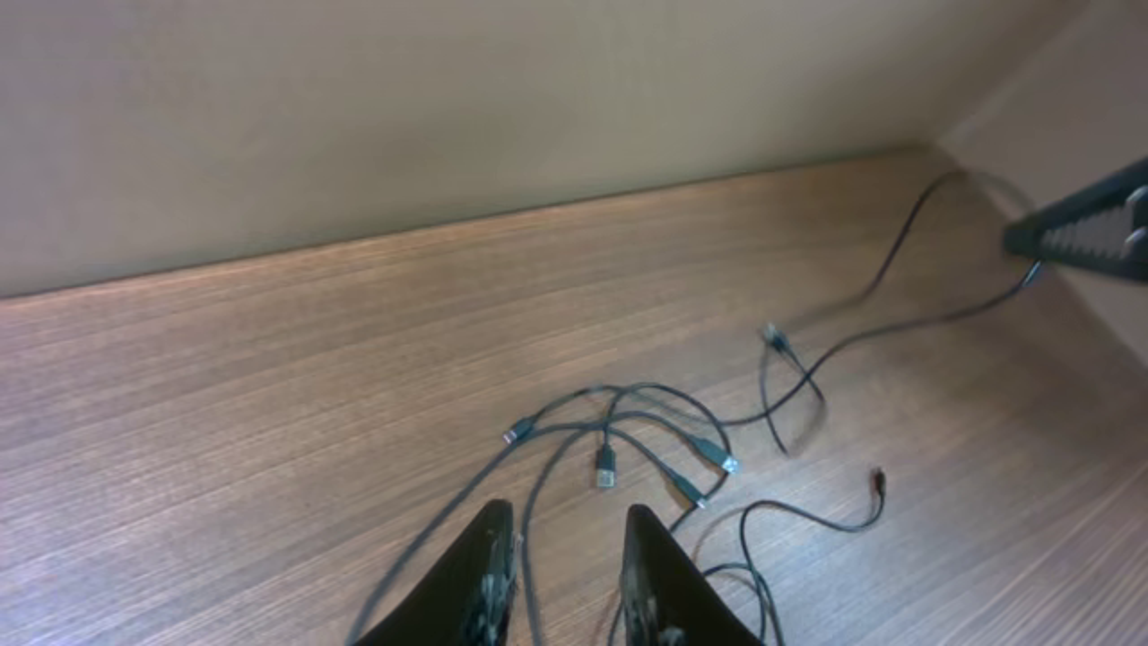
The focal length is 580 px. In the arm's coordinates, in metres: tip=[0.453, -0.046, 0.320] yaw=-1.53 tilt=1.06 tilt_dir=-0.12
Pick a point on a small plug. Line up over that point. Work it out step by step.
Small plug: pixel (607, 474)
Spot straight below the gripper: below the image
Offset right in the image ≈ 0.120 m
Offset up in the image ≈ 0.129 m
Image right, in the arm's axes = (cos(yaw), sin(yaw)) = (cos(-1.53), sin(-1.53)) = (0.041, -0.999)
Image up, in the arm's axes = (-sin(yaw), cos(yaw)) = (0.999, 0.041)
Move = offset right × image right + offset up × image up = 0.120 × (0.041, -0.999) + 0.129 × (0.999, 0.041) = (0.134, -0.115) m
Target = tip + move = (0.453, -0.046) + (0.134, -0.115) = (0.587, -0.161) m
Length of the move = √(0.134² + (-0.115)²) = 0.177 m
Lined up before moving (within 0.02 m)? 0.177 ≥ 0.02, so no
